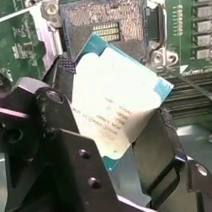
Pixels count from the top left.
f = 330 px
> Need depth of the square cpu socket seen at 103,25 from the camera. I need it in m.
Approximately 0.236 m
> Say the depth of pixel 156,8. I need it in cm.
Approximately 23.8 cm
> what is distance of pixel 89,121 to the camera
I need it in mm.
Approximately 156 mm
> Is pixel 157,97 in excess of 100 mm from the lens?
Yes
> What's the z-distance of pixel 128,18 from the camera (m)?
Approximately 0.235 m
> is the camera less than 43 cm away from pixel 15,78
Yes
